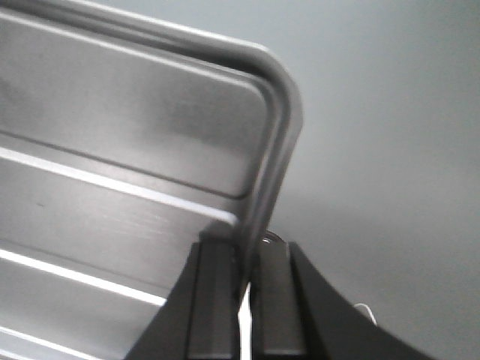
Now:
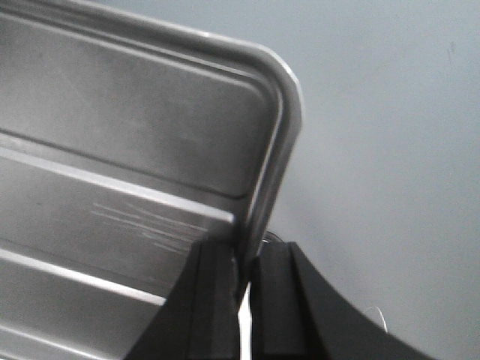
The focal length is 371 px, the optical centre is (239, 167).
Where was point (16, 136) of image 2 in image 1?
[18, 137]
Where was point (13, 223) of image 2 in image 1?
[15, 224]
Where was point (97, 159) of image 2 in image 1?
[99, 159]
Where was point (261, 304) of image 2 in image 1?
on the gripper
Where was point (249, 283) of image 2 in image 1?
on the gripper
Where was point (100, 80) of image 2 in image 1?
[102, 80]
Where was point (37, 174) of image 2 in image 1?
[39, 174]
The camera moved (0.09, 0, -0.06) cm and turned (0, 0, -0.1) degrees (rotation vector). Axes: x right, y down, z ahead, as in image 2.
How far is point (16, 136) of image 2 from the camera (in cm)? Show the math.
Match in image 1: (18, 137)
Lens distortion: small
With the camera's turn undone = (18, 137) rotated by (0, 0, 0.1) degrees = (18, 137)
Disparity in x = 18 − 16 = 2 px, too small to triangulate
Depth by eye ≈ 12.4 cm
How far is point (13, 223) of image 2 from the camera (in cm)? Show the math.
Match in image 1: (15, 224)
Lens distortion: small
With the camera's turn undone = (15, 224) rotated by (0, 0, 0.1) degrees = (15, 224)
Disparity in x = 15 − 13 = 2 px, too small to triangulate
Depth by eye ≈ 13.4 cm
